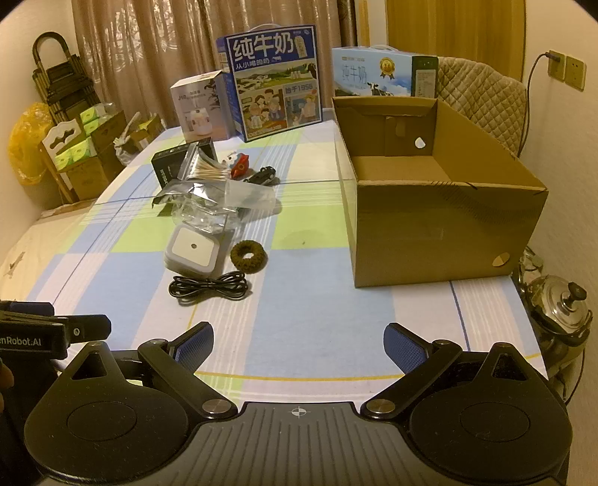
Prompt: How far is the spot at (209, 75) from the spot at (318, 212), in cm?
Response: 49.7cm or so.

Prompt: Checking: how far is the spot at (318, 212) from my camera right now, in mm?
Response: Somewhere near 415mm.

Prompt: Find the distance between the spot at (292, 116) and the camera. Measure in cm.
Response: About 65.0cm from the camera.

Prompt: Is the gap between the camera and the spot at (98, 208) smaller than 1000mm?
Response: Yes

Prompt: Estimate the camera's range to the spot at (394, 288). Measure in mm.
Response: Maybe 299mm.

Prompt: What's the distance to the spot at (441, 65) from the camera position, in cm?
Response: 59.8cm.

